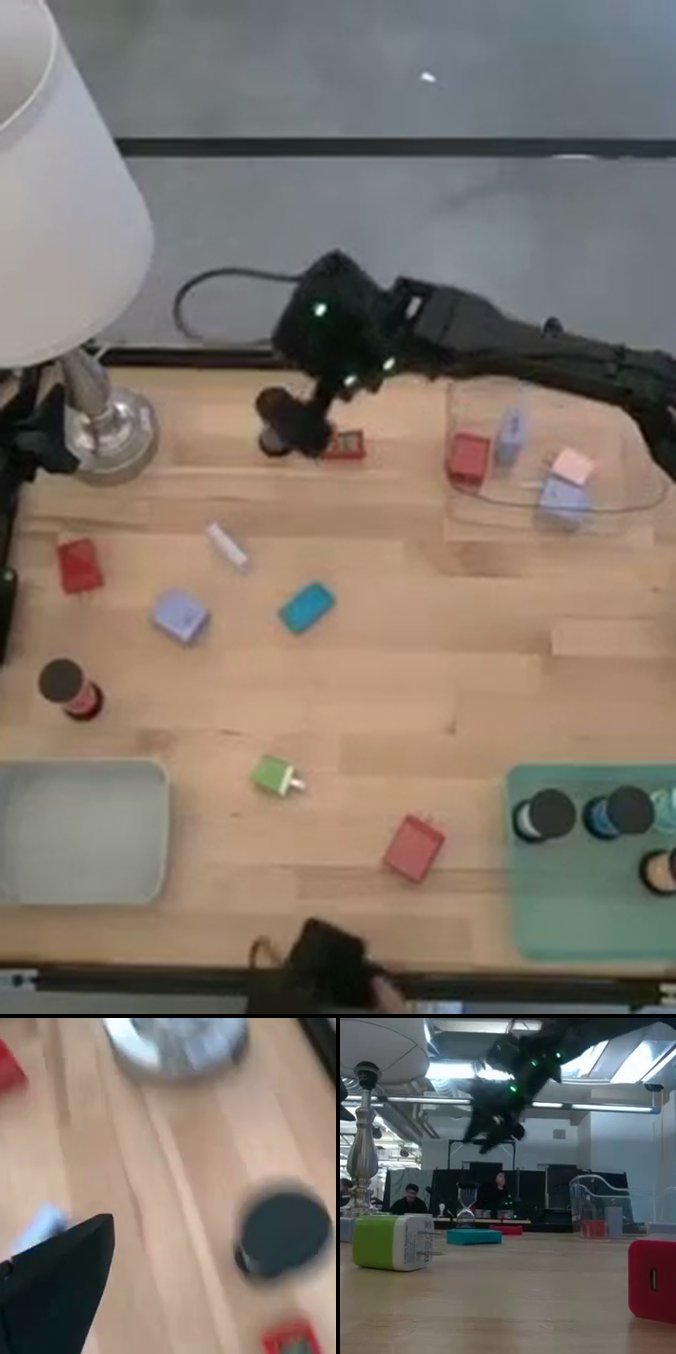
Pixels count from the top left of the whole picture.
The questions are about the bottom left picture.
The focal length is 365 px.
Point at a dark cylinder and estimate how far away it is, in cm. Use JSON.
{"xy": [284, 1234], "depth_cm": 17.7}
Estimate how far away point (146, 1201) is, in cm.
28.8
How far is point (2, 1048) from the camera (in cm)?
32.0
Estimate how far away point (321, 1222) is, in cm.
17.8
